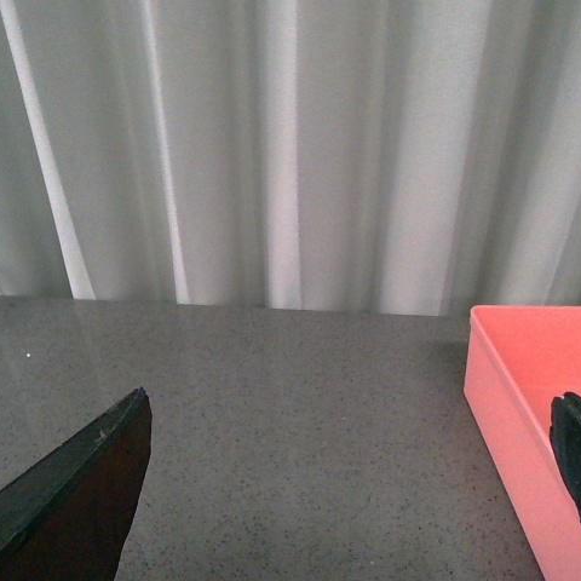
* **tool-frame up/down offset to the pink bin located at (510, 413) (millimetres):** down 217
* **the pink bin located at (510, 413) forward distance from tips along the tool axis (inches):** 8.8
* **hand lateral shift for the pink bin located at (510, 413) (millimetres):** right 165
